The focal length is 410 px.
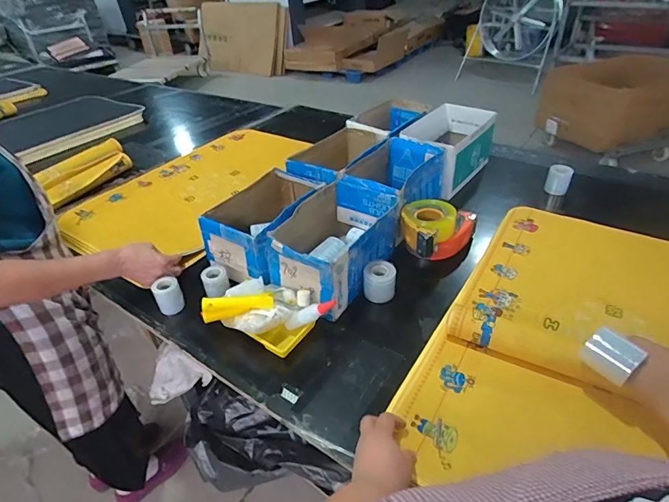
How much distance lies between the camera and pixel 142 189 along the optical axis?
1.272 metres

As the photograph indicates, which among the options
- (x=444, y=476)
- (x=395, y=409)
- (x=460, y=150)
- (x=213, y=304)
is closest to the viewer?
(x=444, y=476)

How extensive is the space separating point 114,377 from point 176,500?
579 millimetres

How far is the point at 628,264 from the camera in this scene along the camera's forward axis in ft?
2.996

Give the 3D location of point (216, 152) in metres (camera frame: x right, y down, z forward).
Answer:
(-0.451, -0.378, 1.561)

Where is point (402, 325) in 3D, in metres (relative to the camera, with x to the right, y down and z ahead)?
(0.137, 0.151, 0.823)

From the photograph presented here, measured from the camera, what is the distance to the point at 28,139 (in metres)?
2.111

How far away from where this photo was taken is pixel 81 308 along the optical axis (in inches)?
37.30

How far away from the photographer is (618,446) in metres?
0.594

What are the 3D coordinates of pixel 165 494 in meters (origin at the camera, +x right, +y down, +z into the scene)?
(-0.561, 0.808, 1.352)

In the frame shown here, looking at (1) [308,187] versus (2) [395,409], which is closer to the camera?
(2) [395,409]

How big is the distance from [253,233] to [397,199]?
0.360 metres

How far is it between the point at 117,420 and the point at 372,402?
3.022 ft

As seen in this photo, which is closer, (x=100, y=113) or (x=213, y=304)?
(x=213, y=304)

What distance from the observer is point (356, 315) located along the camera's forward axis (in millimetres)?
876

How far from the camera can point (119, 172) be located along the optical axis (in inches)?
55.37

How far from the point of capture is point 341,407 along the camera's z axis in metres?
0.674

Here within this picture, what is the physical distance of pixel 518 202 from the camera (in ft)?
3.843

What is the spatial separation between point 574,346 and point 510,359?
0.102 meters

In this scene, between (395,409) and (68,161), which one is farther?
(68,161)

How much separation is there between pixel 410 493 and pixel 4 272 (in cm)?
70.0

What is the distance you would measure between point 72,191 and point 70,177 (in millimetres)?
43

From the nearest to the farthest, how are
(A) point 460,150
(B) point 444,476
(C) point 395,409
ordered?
(B) point 444,476 < (C) point 395,409 < (A) point 460,150
